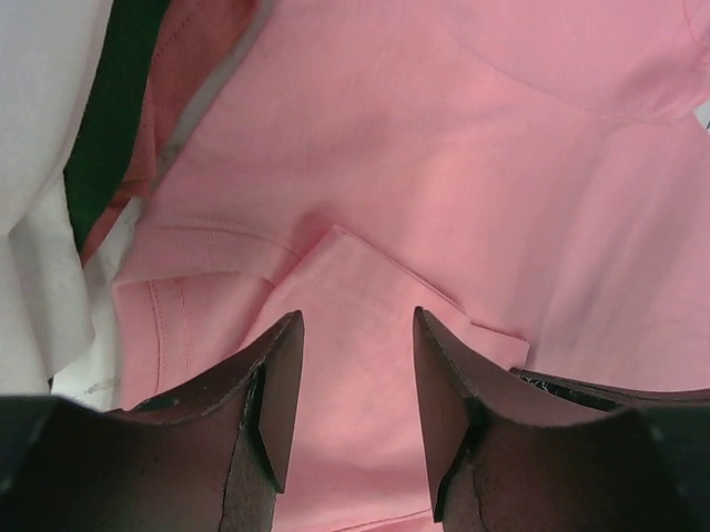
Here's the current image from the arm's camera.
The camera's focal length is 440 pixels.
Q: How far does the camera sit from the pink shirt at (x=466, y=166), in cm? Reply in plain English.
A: The camera is separated from the pink shirt at (x=466, y=166) by 19.8 centimeters.
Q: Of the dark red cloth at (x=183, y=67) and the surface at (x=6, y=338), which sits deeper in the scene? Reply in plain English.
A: Of the dark red cloth at (x=183, y=67) and the surface at (x=6, y=338), the camera is farther from the dark red cloth at (x=183, y=67).
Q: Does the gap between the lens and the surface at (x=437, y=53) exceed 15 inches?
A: no
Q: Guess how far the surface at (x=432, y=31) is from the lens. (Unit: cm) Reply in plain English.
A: The camera is separated from the surface at (x=432, y=31) by 16.9 centimeters.
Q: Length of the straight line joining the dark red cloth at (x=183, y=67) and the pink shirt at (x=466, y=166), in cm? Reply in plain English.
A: A straight line from the dark red cloth at (x=183, y=67) to the pink shirt at (x=466, y=166) would be 12.3 centimeters long.
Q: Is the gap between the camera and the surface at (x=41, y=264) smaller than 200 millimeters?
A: yes
